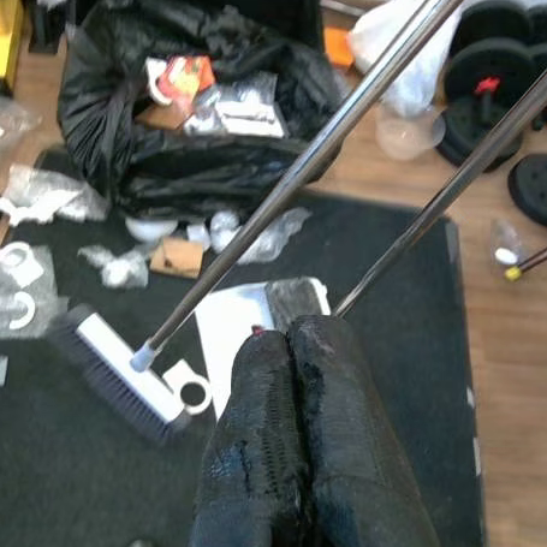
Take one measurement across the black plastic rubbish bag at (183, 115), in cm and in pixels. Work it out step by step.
Physical span: about 43.9 cm
Edge pixels: (135, 214), (235, 11)
Span in the image = sqrt((235 - 135)^2 + (214 - 11)^2) = 226 px
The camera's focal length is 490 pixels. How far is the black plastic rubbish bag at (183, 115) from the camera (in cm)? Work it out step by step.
Depth = focal length * physical span / span in the image = 490 * 43.9 / 226 = 95.2 cm
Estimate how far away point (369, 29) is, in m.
1.19
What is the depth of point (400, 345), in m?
0.94
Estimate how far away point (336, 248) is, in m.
1.01
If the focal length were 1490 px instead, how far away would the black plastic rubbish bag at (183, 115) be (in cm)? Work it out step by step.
Depth = focal length * physical span / span in the image = 1490 * 43.9 / 226 = 289.4 cm
